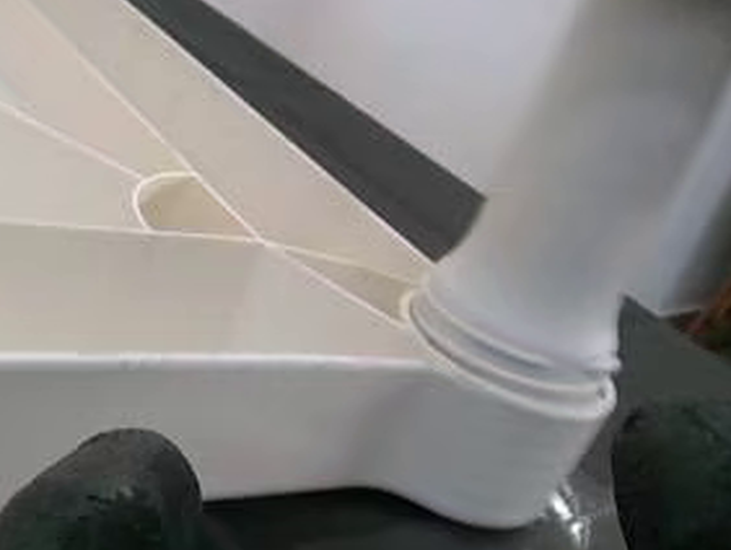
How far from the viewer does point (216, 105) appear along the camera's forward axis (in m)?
0.35

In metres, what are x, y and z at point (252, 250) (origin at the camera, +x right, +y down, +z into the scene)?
(-0.028, -0.006, 0.260)

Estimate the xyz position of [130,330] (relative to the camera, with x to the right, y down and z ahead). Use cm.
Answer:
(-5.5, 1.3, 24.7)

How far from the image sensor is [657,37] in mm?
220

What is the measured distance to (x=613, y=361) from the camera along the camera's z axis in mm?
254

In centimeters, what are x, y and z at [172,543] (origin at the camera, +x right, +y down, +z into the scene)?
(-1.7, 2.4, 9.2)

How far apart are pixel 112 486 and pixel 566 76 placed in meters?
0.17

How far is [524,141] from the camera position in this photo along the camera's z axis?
0.813 feet

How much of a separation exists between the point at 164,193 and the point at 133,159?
1.50 inches

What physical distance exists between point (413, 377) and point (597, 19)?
86 mm

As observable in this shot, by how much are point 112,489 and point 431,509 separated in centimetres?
18.3

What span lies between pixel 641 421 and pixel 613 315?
6.18 inches

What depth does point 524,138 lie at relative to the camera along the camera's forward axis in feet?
0.81

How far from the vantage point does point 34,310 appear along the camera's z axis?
22.9cm

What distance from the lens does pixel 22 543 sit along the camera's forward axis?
2.92 inches

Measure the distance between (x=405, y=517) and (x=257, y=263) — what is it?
2.80 inches

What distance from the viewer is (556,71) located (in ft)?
0.79

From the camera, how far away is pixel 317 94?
56.4cm
